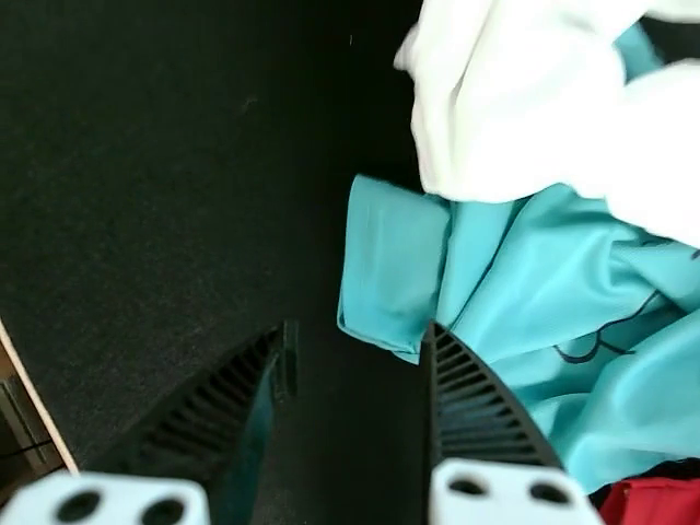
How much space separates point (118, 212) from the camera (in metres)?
0.28

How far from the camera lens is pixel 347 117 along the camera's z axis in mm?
242

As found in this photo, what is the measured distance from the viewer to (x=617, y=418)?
20.1 centimetres

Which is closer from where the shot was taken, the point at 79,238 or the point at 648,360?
the point at 648,360

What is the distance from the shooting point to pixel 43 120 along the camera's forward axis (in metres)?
0.30

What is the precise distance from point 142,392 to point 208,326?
0.183 feet

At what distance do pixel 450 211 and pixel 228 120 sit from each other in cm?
12.6

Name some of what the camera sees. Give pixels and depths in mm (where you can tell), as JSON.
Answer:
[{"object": "white shirt", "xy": [514, 98]}, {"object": "crumpled teal shirt", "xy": [525, 307], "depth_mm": 211}]

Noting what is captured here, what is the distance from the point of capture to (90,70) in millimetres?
287

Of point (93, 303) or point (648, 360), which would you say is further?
point (93, 303)

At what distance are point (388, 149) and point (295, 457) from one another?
0.521ft

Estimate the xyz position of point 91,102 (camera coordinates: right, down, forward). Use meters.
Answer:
(-0.142, -0.088, 0.287)

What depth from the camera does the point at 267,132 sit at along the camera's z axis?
254mm

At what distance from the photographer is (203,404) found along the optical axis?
9.6cm

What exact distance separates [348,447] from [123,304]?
0.482 feet

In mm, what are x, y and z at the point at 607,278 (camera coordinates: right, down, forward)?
(110, 9, 203)

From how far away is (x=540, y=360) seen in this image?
0.22 metres
